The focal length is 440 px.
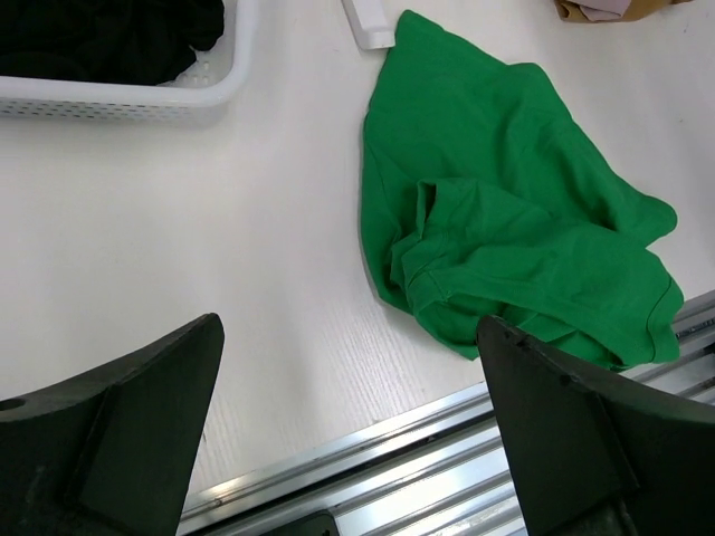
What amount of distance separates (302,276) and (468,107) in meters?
0.237

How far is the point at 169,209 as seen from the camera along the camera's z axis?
374 mm

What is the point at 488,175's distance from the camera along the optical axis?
42.4cm

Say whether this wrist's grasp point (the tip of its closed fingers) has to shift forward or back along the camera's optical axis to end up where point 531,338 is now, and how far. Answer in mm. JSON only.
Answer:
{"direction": "back", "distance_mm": 30}

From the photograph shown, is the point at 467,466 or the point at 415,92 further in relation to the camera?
the point at 415,92

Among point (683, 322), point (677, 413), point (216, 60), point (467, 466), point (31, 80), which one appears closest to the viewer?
point (677, 413)

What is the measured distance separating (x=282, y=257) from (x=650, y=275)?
1.111ft

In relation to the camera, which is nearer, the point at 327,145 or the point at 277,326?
the point at 277,326

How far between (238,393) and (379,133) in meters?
0.266

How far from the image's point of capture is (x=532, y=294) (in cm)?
36.9

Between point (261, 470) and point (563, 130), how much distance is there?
1.399ft

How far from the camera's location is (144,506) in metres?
0.096

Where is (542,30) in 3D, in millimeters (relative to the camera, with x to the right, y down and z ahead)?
(203, -268, 479)

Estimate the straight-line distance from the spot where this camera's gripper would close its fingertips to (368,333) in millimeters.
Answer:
235

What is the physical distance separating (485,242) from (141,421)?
33.8 cm

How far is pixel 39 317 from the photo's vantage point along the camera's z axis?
0.341 m

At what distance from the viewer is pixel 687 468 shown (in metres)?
0.058

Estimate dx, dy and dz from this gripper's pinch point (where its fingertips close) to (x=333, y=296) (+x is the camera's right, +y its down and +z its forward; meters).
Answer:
(-0.021, 0.002, 0.234)

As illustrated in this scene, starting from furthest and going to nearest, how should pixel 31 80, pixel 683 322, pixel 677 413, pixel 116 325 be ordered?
pixel 683 322 → pixel 116 325 → pixel 31 80 → pixel 677 413

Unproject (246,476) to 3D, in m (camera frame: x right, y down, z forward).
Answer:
(-0.090, 0.163, 0.345)

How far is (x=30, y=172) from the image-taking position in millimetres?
360

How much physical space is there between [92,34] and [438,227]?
31.7cm

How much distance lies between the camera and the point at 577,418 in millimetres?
87

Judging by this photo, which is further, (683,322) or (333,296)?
(683,322)

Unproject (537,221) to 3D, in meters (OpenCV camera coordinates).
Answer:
(0.166, -0.047, 0.402)

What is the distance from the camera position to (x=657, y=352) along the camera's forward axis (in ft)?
1.255

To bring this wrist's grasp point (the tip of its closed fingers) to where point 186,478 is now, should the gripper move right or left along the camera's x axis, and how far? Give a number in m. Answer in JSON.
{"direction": "left", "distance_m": 0.046}
